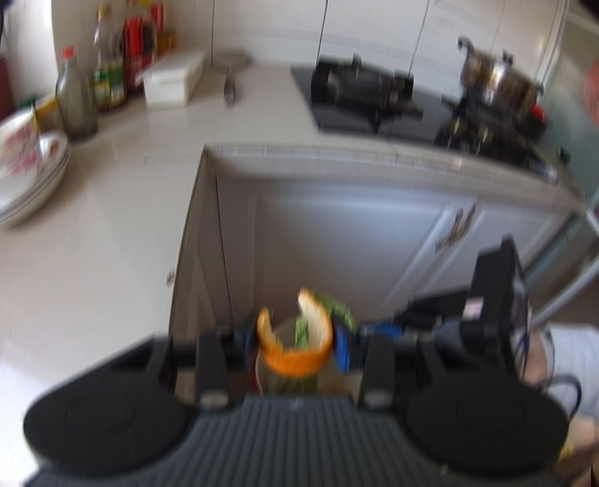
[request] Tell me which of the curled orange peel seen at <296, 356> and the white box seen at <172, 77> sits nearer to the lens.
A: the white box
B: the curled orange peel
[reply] B
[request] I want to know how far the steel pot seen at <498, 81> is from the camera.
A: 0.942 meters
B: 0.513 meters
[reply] B
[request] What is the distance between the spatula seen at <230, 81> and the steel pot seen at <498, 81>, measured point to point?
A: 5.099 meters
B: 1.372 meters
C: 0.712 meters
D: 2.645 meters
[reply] C
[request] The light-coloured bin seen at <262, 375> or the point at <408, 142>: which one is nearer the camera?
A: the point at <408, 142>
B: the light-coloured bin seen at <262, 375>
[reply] A
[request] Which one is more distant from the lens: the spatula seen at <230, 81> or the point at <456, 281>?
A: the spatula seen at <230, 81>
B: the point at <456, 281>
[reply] B
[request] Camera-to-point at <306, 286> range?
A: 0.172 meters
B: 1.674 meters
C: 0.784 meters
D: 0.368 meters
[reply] C
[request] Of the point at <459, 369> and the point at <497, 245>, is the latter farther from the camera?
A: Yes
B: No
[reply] A
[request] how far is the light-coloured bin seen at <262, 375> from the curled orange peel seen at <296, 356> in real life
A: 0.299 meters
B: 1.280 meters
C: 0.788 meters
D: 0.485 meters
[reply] D
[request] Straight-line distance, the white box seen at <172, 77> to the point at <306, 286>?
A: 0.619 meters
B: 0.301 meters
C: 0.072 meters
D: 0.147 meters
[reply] A
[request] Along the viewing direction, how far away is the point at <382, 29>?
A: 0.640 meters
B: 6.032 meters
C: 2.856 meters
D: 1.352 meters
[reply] A
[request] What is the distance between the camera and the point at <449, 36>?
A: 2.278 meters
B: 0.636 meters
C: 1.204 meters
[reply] B
